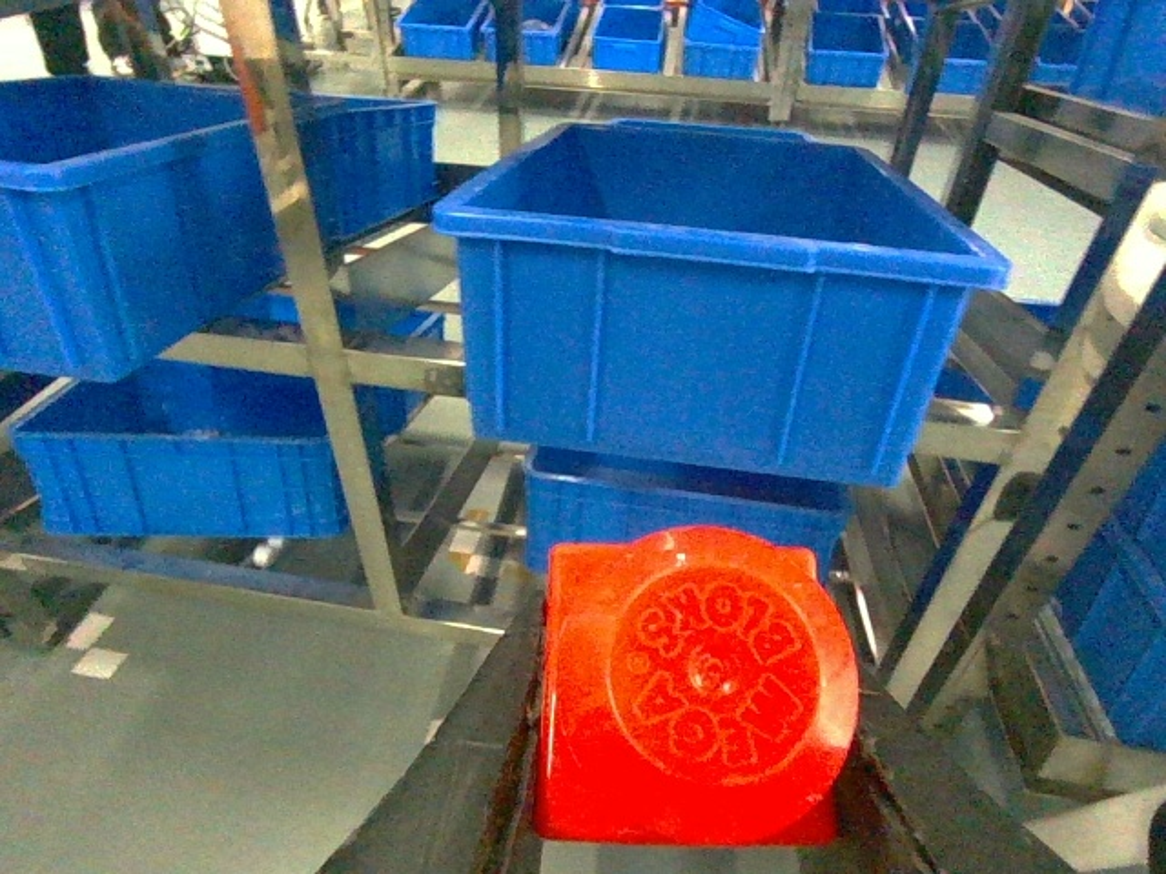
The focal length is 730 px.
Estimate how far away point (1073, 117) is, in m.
0.977
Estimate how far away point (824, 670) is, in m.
0.069
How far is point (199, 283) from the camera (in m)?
0.681
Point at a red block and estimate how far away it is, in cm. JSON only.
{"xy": [696, 689], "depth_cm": 7.1}
